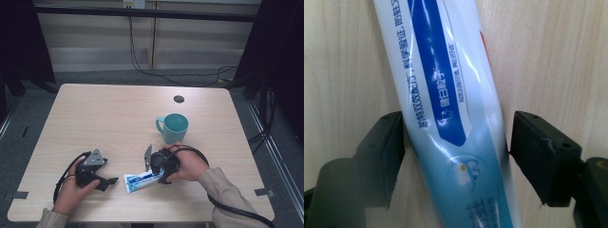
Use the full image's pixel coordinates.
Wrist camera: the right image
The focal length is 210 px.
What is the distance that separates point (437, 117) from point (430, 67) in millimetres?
21

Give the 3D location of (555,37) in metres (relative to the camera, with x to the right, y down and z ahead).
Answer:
(0.054, -0.042, 0.117)

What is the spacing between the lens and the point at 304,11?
91 millimetres

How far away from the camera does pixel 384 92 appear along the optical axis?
105 mm

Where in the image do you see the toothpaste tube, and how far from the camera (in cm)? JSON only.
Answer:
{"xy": [452, 95], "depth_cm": 8.7}

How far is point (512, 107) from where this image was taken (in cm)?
11.9

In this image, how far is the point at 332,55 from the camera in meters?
0.097

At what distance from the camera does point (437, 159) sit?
81 millimetres

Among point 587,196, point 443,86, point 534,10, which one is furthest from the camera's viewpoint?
point 534,10

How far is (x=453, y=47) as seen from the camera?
0.085 meters

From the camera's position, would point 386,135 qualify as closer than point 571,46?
Yes

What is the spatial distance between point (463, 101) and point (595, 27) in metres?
0.092

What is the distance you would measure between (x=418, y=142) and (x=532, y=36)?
0.085 m

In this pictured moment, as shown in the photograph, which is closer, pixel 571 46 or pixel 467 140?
pixel 467 140

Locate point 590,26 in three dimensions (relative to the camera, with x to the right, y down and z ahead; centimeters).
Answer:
(7.4, -4.9, 12.0)

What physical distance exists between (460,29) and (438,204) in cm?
7.3

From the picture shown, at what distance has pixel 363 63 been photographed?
10.0cm

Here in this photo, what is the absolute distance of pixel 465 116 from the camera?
0.089 metres
